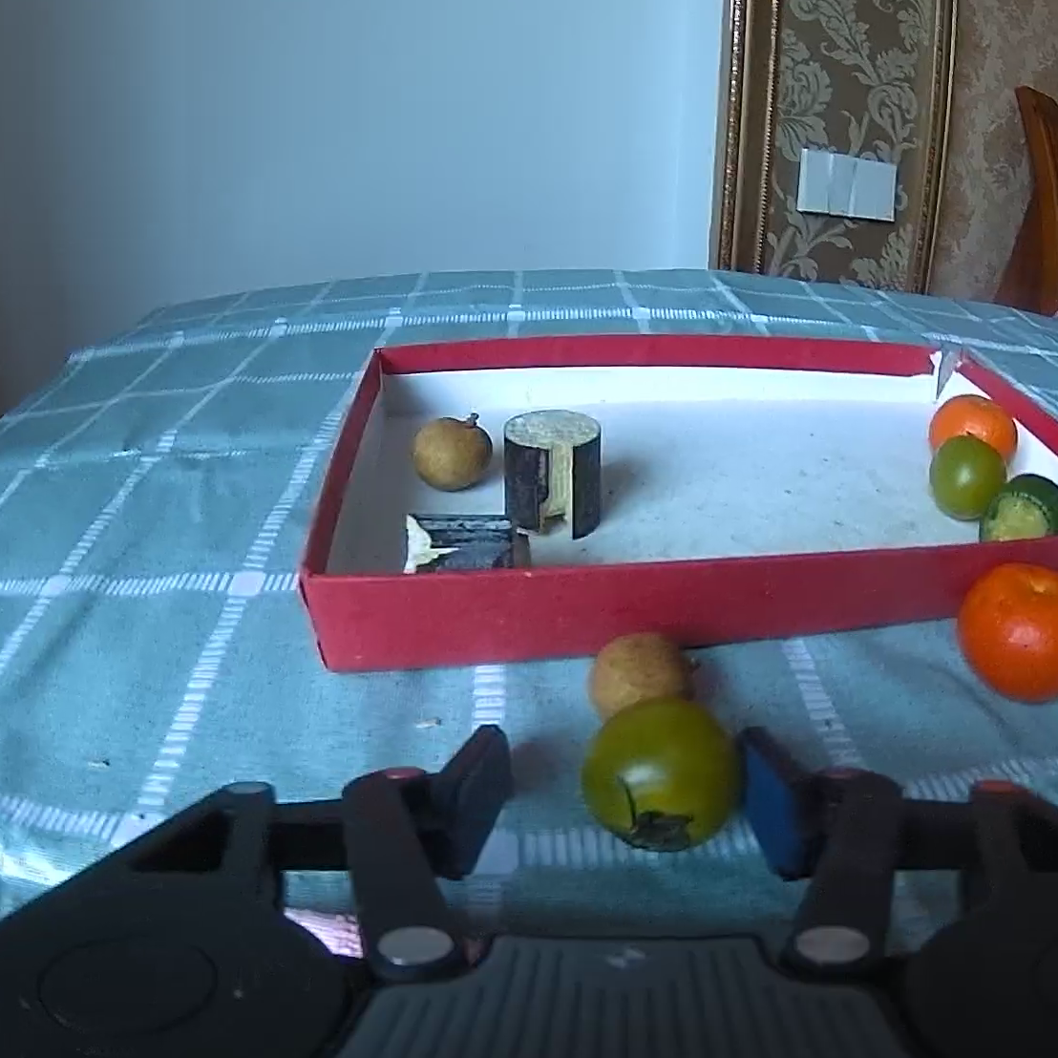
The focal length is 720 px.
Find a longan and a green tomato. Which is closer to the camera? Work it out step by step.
Longan: at (642, 671), depth ≈ 17.0 cm
Green tomato: at (966, 476), depth ≈ 26.6 cm
Comparison: 17.0 < 26.6
Closer to the camera: longan
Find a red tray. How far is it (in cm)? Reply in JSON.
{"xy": [742, 604], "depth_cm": 19.8}
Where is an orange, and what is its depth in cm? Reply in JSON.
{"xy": [1026, 631], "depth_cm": 18.2}
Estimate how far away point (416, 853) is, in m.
0.079
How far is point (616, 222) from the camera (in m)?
0.855
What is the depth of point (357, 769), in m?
0.163
